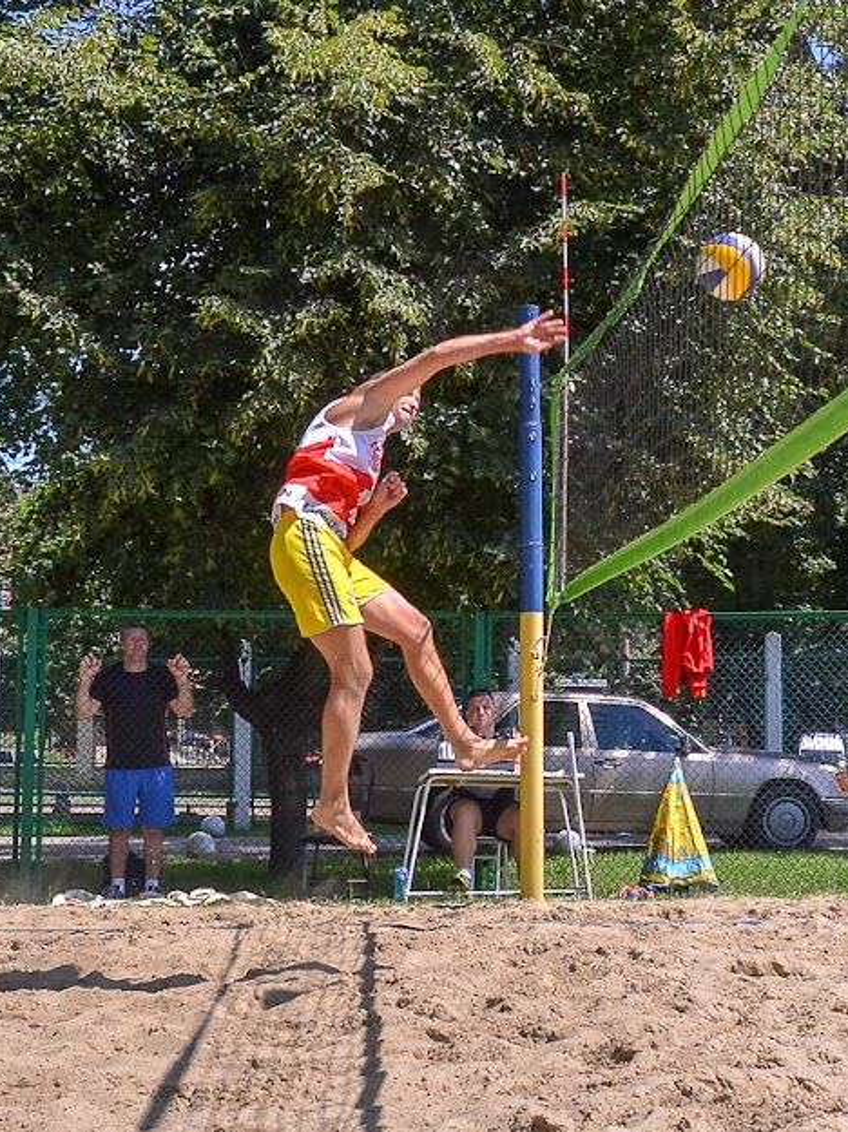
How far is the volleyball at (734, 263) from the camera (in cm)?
614.3
